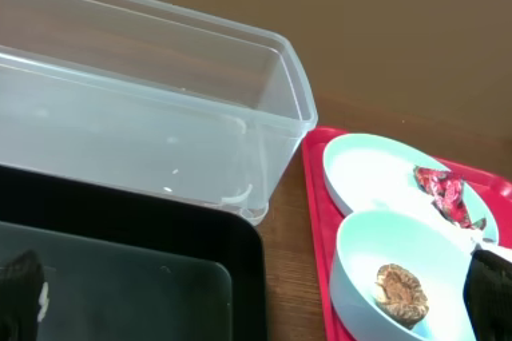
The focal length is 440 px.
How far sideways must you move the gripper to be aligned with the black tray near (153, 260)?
7.2 cm left.
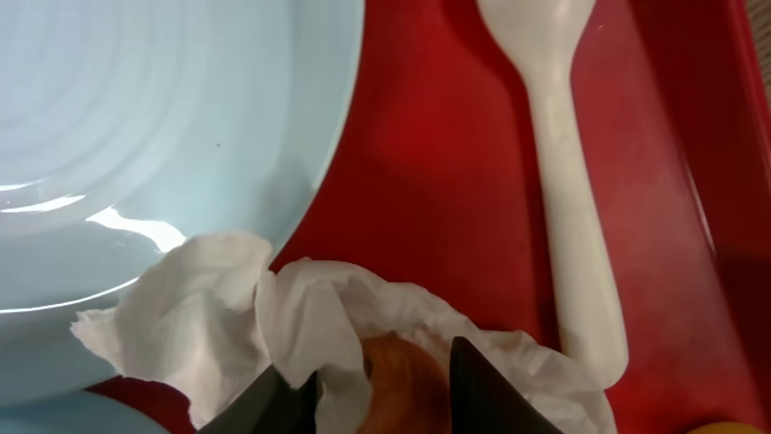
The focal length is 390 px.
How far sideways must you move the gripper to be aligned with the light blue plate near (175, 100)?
5.2 cm left.
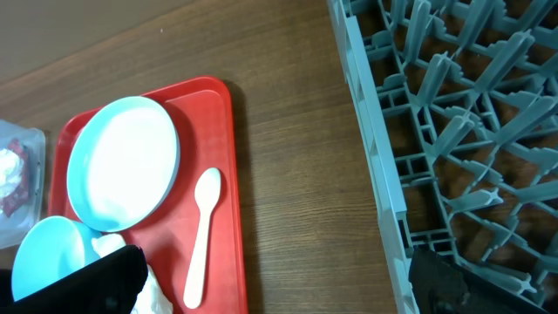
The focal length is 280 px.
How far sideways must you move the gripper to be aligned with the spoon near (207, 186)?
8.2 cm left.
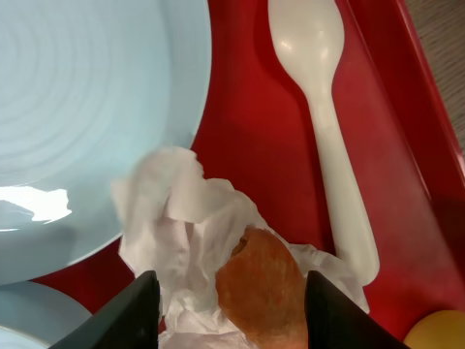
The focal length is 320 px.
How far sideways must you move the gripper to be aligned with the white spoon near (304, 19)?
3.1 cm right.
